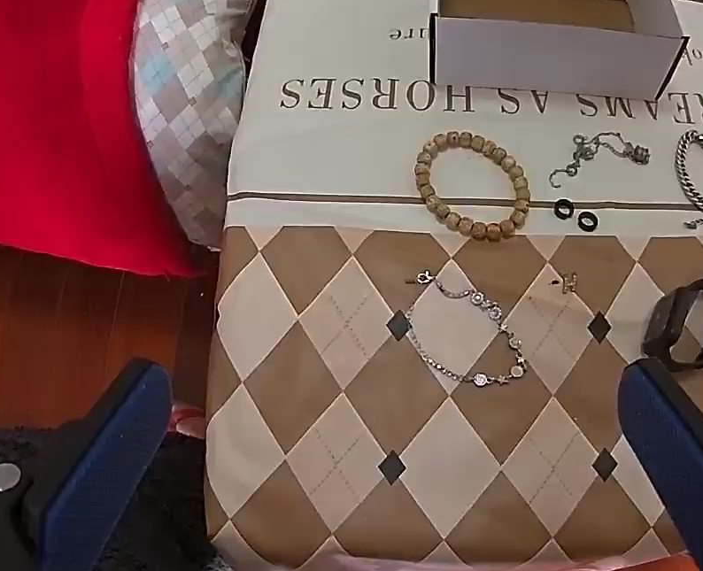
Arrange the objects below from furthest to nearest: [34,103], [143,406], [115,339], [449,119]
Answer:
[115,339]
[34,103]
[449,119]
[143,406]

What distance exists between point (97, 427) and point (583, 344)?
11.18 inches

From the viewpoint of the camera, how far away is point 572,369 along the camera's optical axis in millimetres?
299

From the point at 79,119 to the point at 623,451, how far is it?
49.7 cm

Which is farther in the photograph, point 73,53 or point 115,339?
point 115,339

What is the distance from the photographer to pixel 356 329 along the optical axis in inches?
12.78

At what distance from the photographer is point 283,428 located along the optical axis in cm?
30.9

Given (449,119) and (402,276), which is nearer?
(402,276)

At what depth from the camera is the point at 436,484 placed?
0.289 metres

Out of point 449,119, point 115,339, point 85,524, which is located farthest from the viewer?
point 115,339

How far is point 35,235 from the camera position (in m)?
0.615

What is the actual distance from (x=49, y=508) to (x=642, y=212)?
361 mm

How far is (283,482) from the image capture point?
29.9cm

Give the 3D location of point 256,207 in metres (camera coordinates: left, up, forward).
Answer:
(0.064, 0.051, 0.360)

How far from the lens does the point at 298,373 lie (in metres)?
0.320

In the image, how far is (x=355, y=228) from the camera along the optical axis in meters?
0.345

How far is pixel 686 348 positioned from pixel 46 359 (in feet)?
3.008

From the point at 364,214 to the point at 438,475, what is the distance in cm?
16.9

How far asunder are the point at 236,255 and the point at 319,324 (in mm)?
73

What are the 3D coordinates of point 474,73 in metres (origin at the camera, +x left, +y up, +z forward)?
(-0.087, 0.149, 0.359)

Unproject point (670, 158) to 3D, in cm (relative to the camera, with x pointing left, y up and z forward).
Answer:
(-23.0, 8.5, 33.6)

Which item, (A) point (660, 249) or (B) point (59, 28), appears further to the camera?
(B) point (59, 28)

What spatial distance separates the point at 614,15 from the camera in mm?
383
